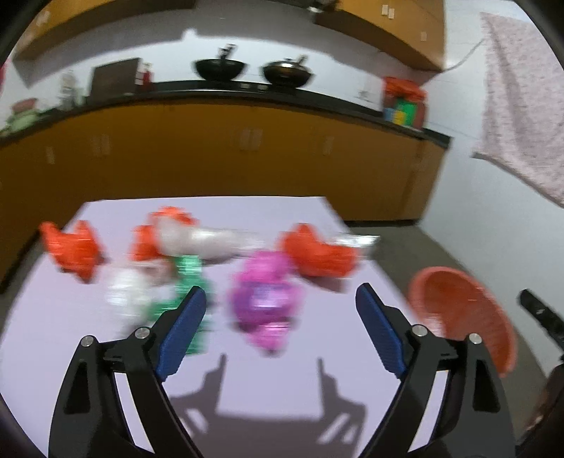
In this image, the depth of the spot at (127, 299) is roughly 6.4 inches.
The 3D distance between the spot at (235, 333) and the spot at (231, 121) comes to 36.4 inches.
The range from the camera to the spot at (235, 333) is 8.1 inches.
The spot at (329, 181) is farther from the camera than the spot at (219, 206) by 30.2 inches.
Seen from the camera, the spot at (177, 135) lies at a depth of 33.3 inches.
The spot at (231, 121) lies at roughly 34.9 inches from the camera.
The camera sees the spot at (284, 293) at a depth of 7.3 inches.
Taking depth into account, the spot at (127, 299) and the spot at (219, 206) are 11.5 inches apart.
